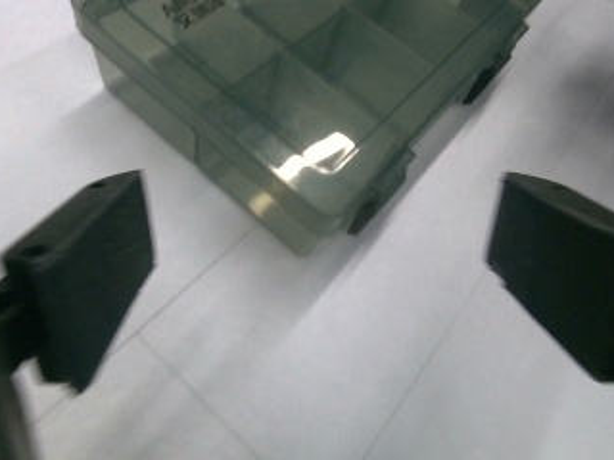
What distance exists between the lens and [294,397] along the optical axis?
6.15 inches

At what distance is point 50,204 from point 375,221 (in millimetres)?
140

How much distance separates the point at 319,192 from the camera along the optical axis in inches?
5.75

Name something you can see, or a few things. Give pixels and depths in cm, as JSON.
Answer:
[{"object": "box", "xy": [300, 87], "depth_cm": 16.9}]

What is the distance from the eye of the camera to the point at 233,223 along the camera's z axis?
0.593 ft

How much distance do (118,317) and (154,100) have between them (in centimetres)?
11.4

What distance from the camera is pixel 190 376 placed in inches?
5.94

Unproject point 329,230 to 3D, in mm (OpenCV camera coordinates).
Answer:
(8, 0, 149)

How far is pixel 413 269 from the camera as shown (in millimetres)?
193

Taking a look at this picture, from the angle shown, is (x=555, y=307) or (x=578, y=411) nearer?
(x=555, y=307)

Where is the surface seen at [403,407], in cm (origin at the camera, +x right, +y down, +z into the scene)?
(3.8, 7.0, 16.5)

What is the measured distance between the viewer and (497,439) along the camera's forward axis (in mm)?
169

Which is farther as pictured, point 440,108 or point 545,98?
point 545,98

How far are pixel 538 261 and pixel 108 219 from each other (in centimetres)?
8.5

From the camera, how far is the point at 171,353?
6.01 inches

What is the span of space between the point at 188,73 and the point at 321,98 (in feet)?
0.171

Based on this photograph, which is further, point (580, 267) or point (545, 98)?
point (545, 98)

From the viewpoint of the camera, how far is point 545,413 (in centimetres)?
17.9
